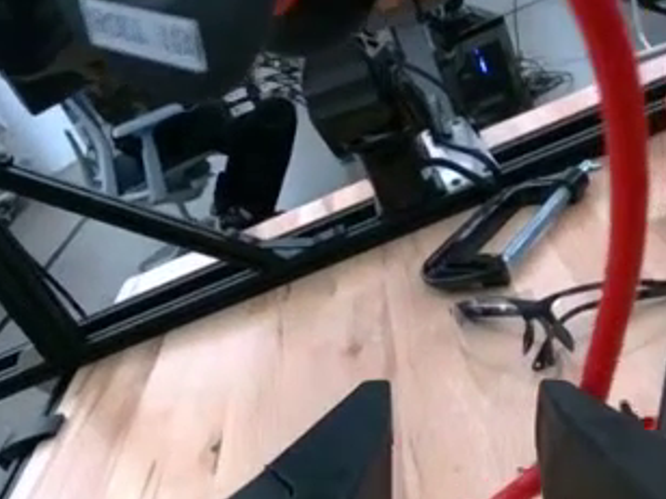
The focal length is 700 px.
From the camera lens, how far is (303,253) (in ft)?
2.137

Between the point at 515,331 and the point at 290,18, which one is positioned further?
the point at 515,331

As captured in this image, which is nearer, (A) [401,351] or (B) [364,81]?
(A) [401,351]

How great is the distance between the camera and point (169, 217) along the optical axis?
0.649 m

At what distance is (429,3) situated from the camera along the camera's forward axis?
6.544ft

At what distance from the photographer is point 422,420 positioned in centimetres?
40.9

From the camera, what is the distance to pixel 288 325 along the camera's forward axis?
0.587 meters

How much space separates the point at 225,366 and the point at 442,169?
0.265m

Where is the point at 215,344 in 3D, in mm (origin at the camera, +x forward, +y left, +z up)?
(614, 100, -83)

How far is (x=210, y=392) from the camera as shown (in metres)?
0.547

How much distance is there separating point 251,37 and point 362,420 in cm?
6.5

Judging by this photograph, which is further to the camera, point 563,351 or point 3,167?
point 3,167

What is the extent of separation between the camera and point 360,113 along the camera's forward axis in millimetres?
583

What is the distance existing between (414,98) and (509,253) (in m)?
0.167

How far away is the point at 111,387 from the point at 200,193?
7.293 ft

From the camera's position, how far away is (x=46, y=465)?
558 millimetres

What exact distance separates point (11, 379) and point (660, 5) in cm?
380.0

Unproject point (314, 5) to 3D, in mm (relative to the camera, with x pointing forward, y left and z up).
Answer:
(125, 3, 42)

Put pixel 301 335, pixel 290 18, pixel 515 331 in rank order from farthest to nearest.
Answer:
pixel 301 335 → pixel 515 331 → pixel 290 18

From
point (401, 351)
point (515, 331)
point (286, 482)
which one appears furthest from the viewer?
point (401, 351)

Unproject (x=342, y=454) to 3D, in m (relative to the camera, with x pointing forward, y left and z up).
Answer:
(0.075, -0.001, -0.022)

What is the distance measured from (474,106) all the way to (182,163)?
1104 millimetres

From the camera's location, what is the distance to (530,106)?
2.675 meters
